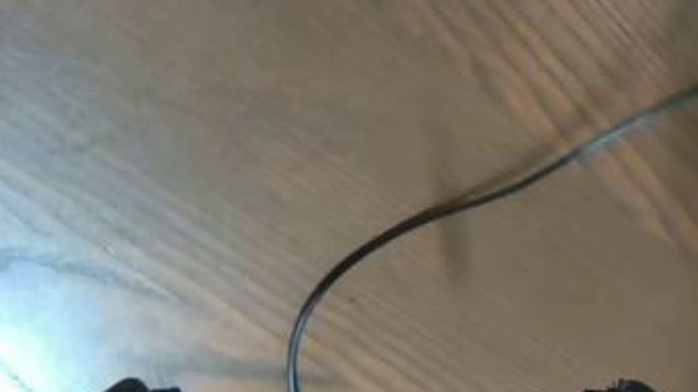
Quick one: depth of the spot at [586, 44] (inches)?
15.3 inches, roughly.
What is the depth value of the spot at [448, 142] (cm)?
The camera is 37.0 centimeters from the spot at [448, 142].
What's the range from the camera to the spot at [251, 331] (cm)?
Somewhere near 35.4 centimeters.
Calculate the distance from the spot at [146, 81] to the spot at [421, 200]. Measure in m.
Approximately 0.157 meters.
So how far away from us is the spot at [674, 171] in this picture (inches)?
17.0 inches from the camera.
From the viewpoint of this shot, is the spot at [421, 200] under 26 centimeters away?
No.
